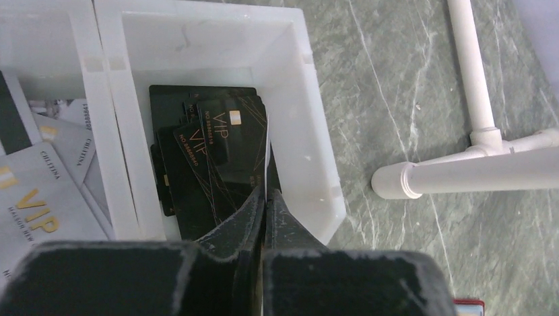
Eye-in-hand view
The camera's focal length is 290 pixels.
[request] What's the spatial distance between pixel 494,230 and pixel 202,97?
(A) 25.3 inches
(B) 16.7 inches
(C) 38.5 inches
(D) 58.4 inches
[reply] (B) 16.7 inches
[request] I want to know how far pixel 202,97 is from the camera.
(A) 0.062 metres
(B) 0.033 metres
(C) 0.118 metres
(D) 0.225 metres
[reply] (D) 0.225 metres
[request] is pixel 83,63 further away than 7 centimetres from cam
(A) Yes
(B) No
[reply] (A) Yes
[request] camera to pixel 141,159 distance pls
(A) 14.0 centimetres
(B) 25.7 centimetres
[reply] (A) 14.0 centimetres
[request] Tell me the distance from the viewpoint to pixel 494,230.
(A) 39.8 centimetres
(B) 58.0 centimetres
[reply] (A) 39.8 centimetres
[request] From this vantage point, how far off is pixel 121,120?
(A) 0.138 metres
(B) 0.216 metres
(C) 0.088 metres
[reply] (A) 0.138 metres
